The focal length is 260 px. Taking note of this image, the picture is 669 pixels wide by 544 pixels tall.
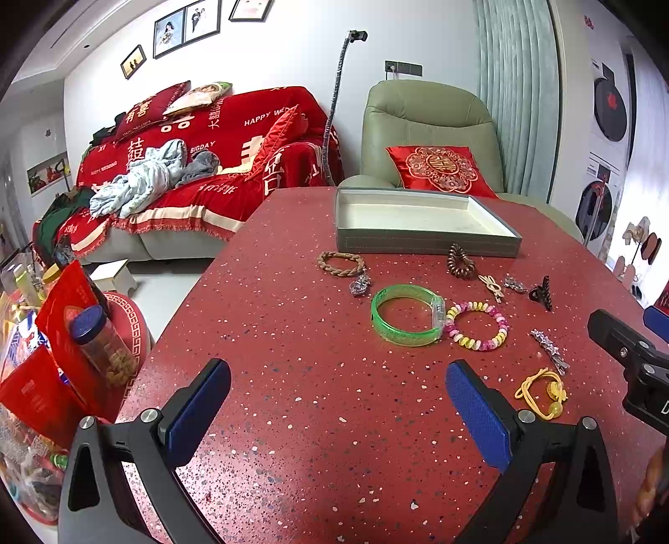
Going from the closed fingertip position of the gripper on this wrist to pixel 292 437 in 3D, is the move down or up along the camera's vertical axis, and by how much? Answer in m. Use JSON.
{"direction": "down", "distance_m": 0.068}

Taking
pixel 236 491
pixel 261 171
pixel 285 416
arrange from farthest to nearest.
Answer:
pixel 261 171, pixel 285 416, pixel 236 491

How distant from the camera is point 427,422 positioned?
0.514ft

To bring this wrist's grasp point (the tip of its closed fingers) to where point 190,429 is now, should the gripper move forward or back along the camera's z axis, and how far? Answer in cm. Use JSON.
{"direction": "back", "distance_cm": 6.3}

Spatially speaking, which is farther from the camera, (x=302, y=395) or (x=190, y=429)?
(x=302, y=395)

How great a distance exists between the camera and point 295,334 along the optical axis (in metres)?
0.230

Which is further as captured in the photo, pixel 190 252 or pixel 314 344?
pixel 190 252

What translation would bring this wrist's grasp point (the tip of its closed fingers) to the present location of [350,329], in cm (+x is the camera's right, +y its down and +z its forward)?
(1.2, 0.5, 10.4)

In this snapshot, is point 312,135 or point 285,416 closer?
point 285,416

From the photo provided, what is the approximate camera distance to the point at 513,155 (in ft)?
3.386

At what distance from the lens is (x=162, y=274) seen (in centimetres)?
128.9

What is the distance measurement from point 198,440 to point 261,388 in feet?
0.383

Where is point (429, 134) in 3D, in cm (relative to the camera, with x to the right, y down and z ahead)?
(46.3, -75.9, 107.8)

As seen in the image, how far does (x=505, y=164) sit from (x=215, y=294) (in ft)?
5.076

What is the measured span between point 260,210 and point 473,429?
1.700 ft

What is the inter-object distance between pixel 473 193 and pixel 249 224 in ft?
2.768

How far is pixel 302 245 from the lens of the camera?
36.9 cm

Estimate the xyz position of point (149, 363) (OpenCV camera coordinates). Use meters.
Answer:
(-0.179, 0.074, 0.191)

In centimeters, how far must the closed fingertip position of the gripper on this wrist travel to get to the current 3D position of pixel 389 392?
7.8

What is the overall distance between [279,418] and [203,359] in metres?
0.094

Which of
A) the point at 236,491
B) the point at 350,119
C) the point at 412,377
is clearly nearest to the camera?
the point at 236,491

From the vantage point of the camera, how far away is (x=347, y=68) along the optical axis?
50.41 inches

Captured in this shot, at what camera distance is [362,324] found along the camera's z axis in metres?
0.240

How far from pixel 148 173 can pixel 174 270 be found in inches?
23.61

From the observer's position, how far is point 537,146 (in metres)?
0.835

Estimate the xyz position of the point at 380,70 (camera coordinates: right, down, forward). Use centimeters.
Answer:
(29.1, -145.1, 127.1)

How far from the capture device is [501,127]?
42.21 inches
